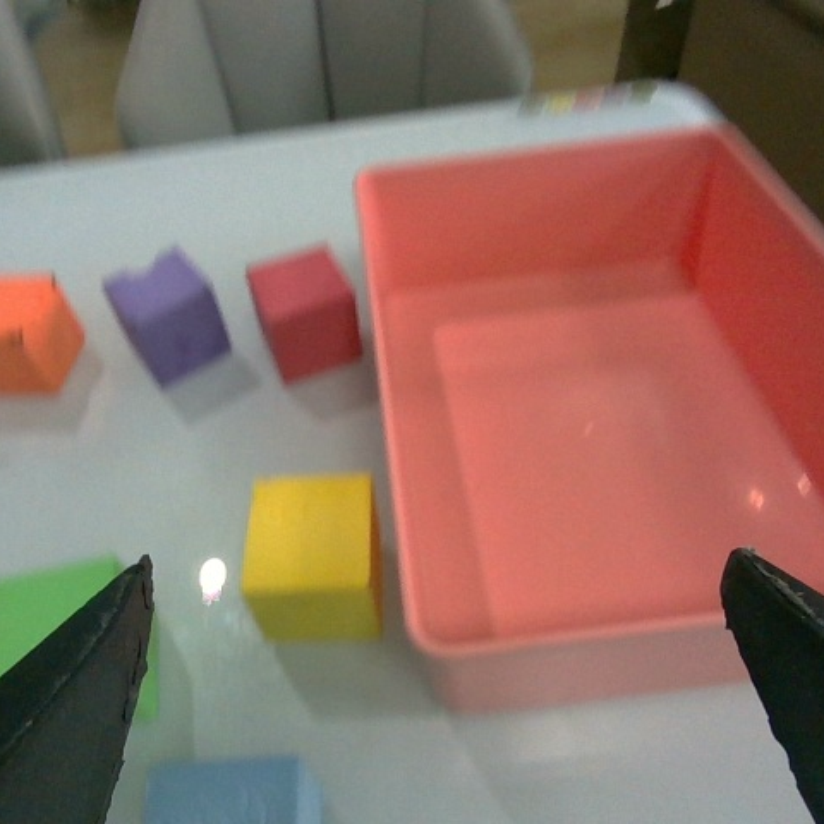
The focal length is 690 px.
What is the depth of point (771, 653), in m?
0.088
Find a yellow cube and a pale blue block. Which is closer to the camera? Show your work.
Yellow cube: pixel (311, 575), depth ≈ 32.7 cm
Pale blue block: pixel (246, 790), depth ≈ 27.4 cm
Compare the depths: 27.4 < 32.7
Answer: pale blue block
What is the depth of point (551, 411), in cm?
46.2
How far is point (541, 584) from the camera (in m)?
0.380
